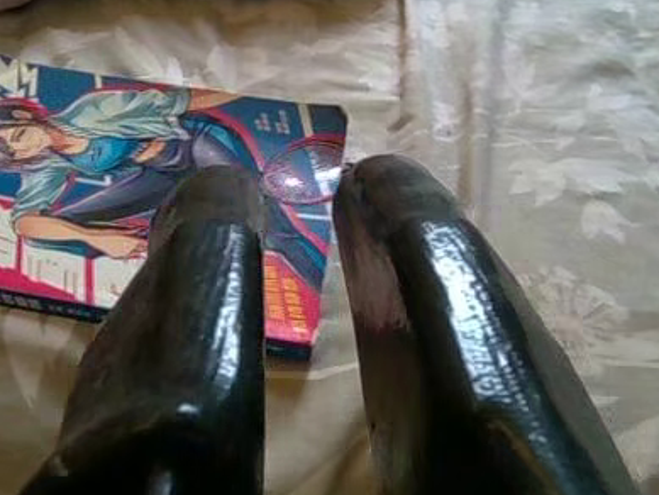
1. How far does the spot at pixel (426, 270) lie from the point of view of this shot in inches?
2.7
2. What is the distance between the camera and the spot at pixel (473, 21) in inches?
18.8
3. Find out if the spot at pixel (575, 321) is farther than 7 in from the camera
yep
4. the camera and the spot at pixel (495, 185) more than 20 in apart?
nope
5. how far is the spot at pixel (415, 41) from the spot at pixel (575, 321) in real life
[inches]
8.7
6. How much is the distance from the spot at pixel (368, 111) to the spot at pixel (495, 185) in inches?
3.4
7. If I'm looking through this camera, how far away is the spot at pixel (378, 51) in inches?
17.3
